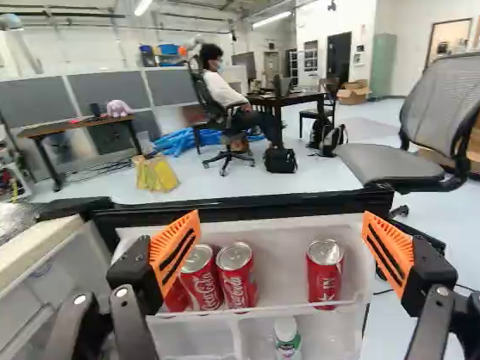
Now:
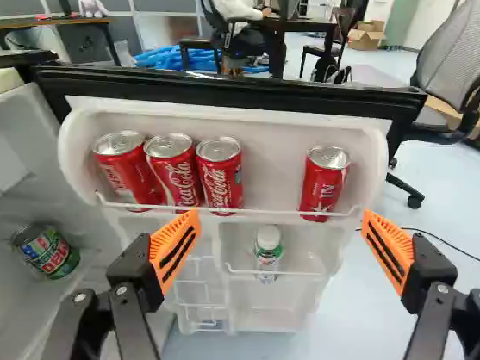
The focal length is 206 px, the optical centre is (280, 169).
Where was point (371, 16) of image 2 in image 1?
[355, 77]
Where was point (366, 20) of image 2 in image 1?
[351, 81]
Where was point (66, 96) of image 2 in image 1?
[116, 229]
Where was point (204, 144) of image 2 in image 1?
[223, 251]
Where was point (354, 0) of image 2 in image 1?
[337, 68]
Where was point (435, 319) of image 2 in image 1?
on the gripper
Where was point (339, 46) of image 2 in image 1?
[331, 108]
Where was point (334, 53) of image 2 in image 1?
[328, 114]
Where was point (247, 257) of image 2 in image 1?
[268, 349]
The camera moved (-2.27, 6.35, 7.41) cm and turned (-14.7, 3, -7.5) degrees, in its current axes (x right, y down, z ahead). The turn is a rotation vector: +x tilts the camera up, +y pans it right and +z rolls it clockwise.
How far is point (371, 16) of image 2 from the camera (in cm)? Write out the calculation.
Match in image 1: (355, 77)
Lens distortion: small
Without the rotation = (355, 77) rotated by (14.7, -3, 7.5) degrees = (370, 19)
Disparity in y = 19 - 16 = 3 px, too small to triangulate
Depth by eye ≈ 549.1 cm
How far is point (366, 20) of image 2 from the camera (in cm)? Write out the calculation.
Match in image 1: (351, 81)
Lens distortion: small
Without the rotation = (351, 81) rotated by (14.7, -3, 7.5) degrees = (365, 23)
Disparity in y = 23 - 20 = 3 px, too small to triangulate
Depth by eye ≈ 555.6 cm
